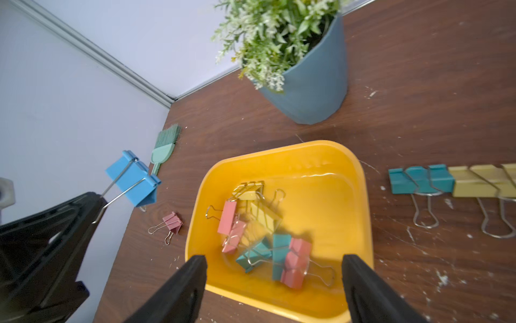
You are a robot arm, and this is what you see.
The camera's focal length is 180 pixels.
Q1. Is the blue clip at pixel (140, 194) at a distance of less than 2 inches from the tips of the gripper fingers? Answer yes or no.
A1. No.

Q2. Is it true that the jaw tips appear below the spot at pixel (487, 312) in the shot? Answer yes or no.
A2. No.

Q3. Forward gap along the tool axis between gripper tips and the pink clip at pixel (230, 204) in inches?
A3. 7.3 inches.

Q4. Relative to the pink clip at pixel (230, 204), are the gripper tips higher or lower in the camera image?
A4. Lower.

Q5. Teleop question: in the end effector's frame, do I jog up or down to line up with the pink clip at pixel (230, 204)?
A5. Down.

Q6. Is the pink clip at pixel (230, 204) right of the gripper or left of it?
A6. Left.

